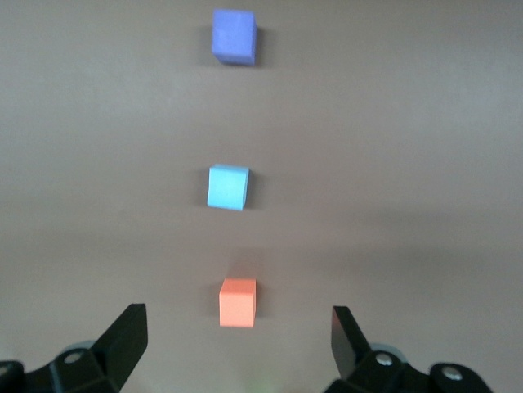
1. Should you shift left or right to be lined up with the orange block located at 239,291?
Left.
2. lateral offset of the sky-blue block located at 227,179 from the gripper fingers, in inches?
1.7 in left.
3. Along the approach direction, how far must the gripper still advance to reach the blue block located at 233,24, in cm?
33.6 cm.
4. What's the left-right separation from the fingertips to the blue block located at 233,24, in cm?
3.1 cm left.
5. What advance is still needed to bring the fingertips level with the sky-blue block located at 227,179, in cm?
35.0 cm.
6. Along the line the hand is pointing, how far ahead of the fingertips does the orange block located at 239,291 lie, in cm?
38.9 cm.
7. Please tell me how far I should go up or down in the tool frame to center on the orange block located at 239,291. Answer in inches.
6.0 in down.
